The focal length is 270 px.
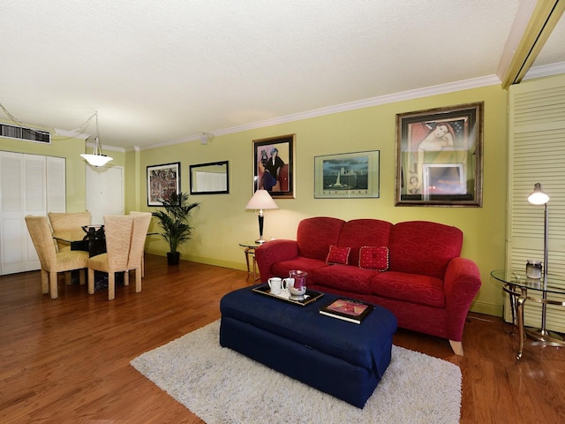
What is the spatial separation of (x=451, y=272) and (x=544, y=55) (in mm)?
2080

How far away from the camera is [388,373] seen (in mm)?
1932

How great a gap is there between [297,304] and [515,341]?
1995 millimetres

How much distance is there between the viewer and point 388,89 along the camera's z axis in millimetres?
3238

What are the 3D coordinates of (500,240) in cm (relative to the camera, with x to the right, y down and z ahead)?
(230, 30, 288)

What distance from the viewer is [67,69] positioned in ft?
8.94

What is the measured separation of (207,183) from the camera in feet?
17.6

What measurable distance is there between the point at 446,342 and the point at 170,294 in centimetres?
316

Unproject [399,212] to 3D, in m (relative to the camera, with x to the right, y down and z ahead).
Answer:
(1.46, 0.01, 3.40)

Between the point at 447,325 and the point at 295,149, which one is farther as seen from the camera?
the point at 295,149

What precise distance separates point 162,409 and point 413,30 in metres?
3.16

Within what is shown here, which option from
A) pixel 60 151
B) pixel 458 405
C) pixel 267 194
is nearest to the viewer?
pixel 458 405

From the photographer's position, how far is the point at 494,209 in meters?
2.90

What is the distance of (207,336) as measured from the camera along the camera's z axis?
2451 millimetres

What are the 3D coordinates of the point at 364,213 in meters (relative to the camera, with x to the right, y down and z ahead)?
(1.09, 0.02, 3.65)

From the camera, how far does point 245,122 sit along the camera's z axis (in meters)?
4.60

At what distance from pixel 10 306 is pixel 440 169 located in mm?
5217

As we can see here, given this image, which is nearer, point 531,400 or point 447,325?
point 531,400

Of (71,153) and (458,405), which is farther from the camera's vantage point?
(71,153)

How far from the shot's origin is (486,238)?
2947 mm

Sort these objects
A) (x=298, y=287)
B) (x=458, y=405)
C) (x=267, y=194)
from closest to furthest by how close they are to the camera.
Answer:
(x=458, y=405) < (x=298, y=287) < (x=267, y=194)

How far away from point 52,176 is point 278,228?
4.25 metres

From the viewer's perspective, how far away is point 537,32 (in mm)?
1939
